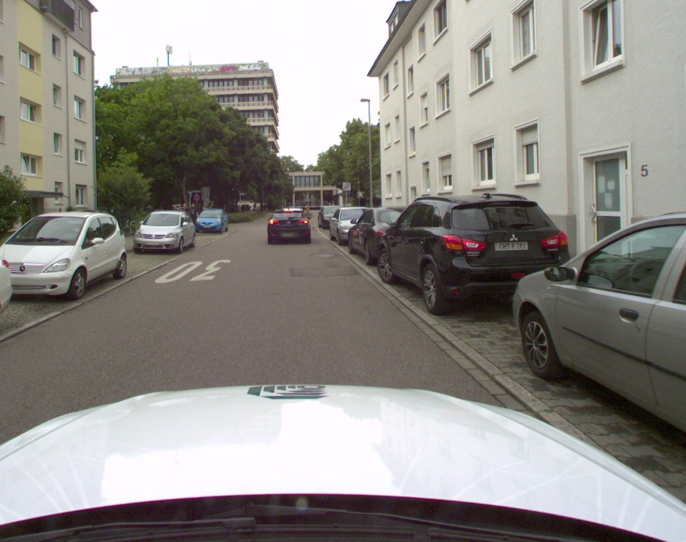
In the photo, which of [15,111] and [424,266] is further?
[15,111]

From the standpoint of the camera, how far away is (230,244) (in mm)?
20268

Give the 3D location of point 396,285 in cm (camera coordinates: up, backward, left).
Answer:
(-24, -938, -94)

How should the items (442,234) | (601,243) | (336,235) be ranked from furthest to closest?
(336,235) > (442,234) > (601,243)

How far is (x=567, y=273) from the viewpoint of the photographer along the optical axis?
3.92 m

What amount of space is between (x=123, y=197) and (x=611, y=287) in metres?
28.3

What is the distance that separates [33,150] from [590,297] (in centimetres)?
2621

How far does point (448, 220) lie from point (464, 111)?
36.4ft

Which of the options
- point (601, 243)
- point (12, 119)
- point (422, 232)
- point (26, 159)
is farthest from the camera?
point (26, 159)

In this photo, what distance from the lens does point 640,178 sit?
347 inches

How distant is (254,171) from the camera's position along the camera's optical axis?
2013 inches

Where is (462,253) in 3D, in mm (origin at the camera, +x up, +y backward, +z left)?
(249, -6402, -1477)

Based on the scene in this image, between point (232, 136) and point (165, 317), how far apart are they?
136 feet

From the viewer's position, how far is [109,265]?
10.0 metres

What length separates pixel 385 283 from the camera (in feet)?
30.9

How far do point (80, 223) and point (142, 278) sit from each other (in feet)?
6.79

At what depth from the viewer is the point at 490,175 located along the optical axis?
15.4m

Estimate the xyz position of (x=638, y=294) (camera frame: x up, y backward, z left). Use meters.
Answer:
(-0.12, -3.25, -1.78)

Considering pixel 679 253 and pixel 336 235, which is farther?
pixel 336 235

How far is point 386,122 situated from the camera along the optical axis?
2971 centimetres

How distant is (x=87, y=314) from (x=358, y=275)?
5.45 metres

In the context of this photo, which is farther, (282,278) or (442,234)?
(282,278)

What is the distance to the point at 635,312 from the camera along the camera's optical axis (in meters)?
3.23
